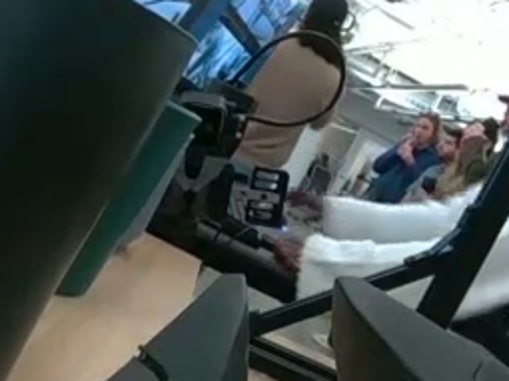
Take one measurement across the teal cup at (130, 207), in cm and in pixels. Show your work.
True span ~ 12.1 cm
Endpoints: (77, 296), (187, 112)
Span in pixels = sqrt((187 - 77)**2 + (296 - 112)**2) = 214 px
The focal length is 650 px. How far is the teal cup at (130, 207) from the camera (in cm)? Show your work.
Distance from the camera = focal length * true span / span in pixels = 650 * 12.1 / 214 = 36.8 cm
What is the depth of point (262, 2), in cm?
125.8
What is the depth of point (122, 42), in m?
0.172
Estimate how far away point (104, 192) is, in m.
0.203
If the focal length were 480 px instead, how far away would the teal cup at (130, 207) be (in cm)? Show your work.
Distance from the camera = focal length * true span / span in pixels = 480 * 12.1 / 214 = 27.1 cm
